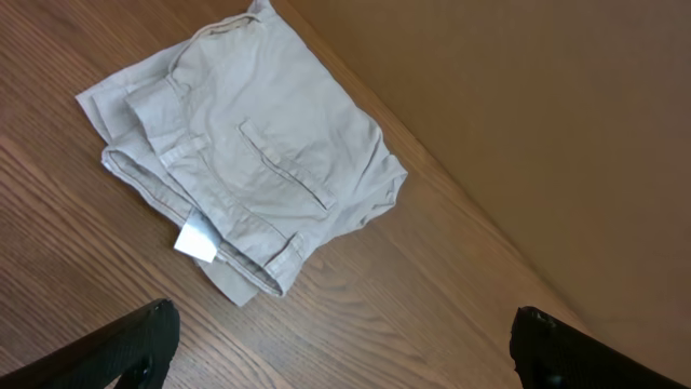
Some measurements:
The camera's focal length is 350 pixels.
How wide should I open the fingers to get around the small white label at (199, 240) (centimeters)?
3.6 centimeters
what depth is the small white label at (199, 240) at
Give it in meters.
0.322 meters
